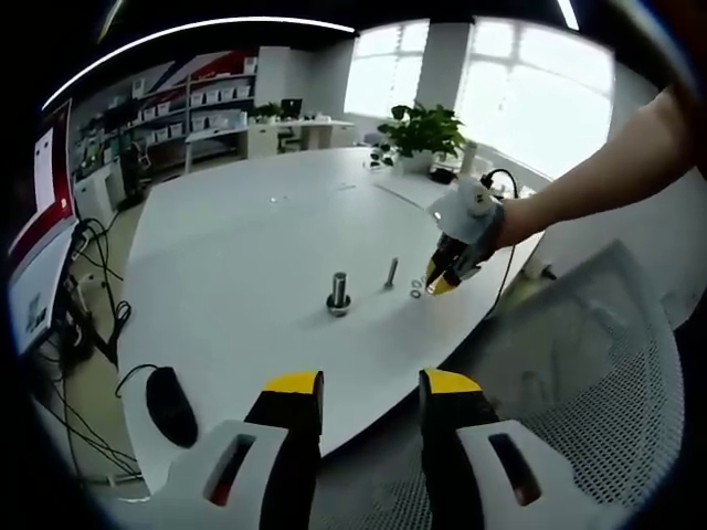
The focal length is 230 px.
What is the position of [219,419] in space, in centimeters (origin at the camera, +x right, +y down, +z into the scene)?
(-17.3, 17.6, 19.0)

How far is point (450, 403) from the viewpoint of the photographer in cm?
7.4

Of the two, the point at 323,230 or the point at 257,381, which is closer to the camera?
the point at 257,381

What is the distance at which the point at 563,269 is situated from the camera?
1.771 meters

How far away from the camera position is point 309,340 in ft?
0.994

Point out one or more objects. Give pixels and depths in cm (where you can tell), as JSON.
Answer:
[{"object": "black computer mouse", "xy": [168, 404]}, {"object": "bare forearm", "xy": [602, 177]}, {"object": "smooth white table", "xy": [243, 254], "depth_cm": 41.9}, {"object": "potted plant", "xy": [422, 130], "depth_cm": 89.2}]

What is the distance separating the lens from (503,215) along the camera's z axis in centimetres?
25.2

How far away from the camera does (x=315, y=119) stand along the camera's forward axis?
319.5cm

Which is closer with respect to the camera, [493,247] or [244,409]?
[244,409]

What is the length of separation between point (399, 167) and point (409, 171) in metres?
0.061

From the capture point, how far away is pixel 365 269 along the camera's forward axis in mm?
434

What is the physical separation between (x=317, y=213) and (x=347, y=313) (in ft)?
1.065

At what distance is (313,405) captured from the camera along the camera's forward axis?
76 mm

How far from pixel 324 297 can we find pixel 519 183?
157.8 cm

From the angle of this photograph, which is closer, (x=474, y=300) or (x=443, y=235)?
(x=443, y=235)

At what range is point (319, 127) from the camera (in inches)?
126.83

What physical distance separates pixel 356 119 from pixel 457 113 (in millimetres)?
2047

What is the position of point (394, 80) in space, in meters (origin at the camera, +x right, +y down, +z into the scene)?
(0.434, -2.931, 2.731)
